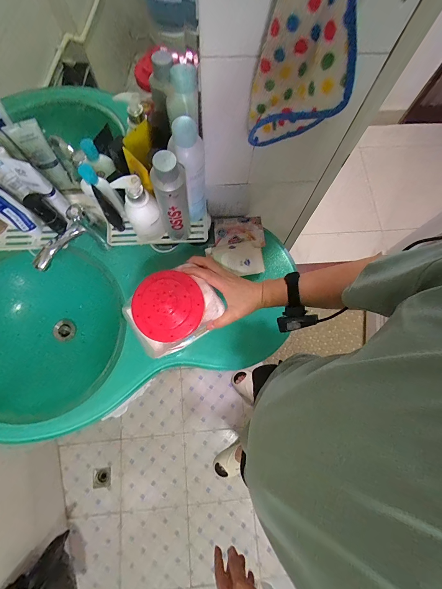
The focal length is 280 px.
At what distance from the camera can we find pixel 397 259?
1.138 feet

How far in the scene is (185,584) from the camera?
1126 millimetres

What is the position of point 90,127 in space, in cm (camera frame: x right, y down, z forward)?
(-38.2, -49.0, 81.0)

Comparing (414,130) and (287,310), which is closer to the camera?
(287,310)

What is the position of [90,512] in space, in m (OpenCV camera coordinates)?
(-0.557, 0.932, 1.181)

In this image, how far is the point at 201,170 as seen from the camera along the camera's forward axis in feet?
1.530

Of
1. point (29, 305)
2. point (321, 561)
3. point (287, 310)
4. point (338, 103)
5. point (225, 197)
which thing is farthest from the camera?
point (29, 305)

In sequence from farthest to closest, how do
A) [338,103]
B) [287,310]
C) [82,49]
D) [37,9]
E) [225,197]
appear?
[82,49], [37,9], [225,197], [287,310], [338,103]

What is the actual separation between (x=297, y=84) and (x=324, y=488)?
43.1 centimetres

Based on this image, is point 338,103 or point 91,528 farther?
point 91,528

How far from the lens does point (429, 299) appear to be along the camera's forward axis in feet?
0.795

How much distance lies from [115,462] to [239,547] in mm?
641

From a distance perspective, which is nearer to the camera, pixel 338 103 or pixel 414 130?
pixel 338 103

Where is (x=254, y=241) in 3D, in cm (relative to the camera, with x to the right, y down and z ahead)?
(8.0, -12.7, 66.1)

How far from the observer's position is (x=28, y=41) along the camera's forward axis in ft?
3.699

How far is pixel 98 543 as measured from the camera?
3.768ft

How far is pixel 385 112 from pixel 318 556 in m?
1.832

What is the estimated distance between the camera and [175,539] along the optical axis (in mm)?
1170

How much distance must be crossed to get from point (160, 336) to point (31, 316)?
47.0 cm

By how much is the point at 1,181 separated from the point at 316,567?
663mm

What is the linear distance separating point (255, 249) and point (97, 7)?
5.514 ft

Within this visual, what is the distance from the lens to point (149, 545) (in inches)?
46.06

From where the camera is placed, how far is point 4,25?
41.29 inches
